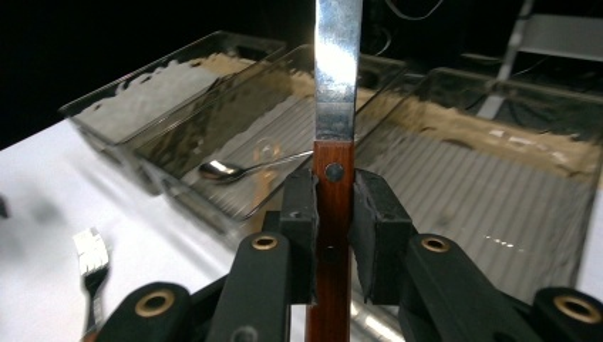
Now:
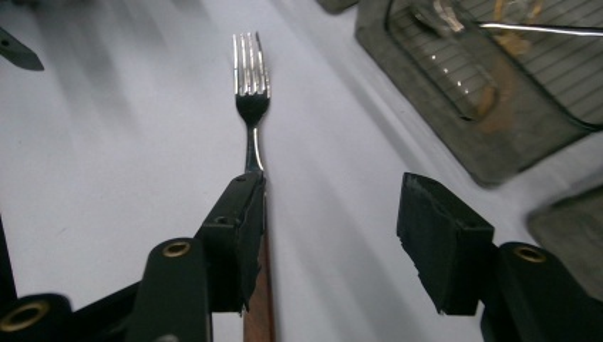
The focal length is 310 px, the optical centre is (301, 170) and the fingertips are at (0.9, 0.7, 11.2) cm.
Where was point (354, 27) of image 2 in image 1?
[170, 199]
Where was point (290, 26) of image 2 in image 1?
[126, 213]
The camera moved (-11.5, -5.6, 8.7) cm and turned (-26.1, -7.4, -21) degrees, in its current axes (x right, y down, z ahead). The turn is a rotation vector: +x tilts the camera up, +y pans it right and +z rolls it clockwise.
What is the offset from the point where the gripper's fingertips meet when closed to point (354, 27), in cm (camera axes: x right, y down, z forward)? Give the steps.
Match in image 1: (170, 199)
Lens distortion: small
Without the rotation = (170, 199) rotated by (26.1, 7.4, 21) degrees = (230, 12)
Shift in x = 230 − 354 = -124 px
Pixels from centre = 230 − 301 = -71 px
Depth = (focal length × move right − pixels from centre × move ahead) / shift = (310 × (-11.5) − (-71) × 8.7) / (-124) = (-3565 − (-617.7)) / (-124) = -2947.3 / (-124) = 23.8 cm
Right of the camera = (x − centre x) × depth / focal length = (354 − 301) × 23.8 / 310 = 4.1 cm
Down from the camera = (y − centre y) × depth / focal length = (27 − 170) × 23.8 / 310 = -11.0 cm
Offset = (right, down, depth) − fingertips = (4.1, -11.0, 23.8) − (0.9, 0.7, 11.2) = (3.2, -11.7, 12.6) cm
Between the fingers? no
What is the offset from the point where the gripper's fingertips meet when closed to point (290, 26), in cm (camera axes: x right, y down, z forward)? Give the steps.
Match in image 1: (126, 213)
Lens distortion: small
Without the rotation = (126, 213) rotated by (26.1, 7.4, 21) degrees = (185, 11)
Shift in x = 185 − 290 = -105 px
Pixels from centre = 185 − 301 = -116 px
Depth = (focal length × move right − pixels from centre × move ahead) / shift = (310 × (-11.5) − (-116) × 8.7) / (-105) = (-3565 − (-1009.2)) / (-105) = -2555.8 / (-105) = 24.3 cm
Right of the camera = (x − centre x) × depth / focal length = (290 − 301) × 24.3 / 310 = -0.9 cm
Down from the camera = (y − centre y) × depth / focal length = (26 − 170) × 24.3 / 310 = -11.3 cm
Offset = (right, down, depth) − fingertips = (-0.9, -11.3, 24.3) − (0.9, 0.7, 11.2) = (-1.8, -12.0, 13.1) cm
Between the fingers? no
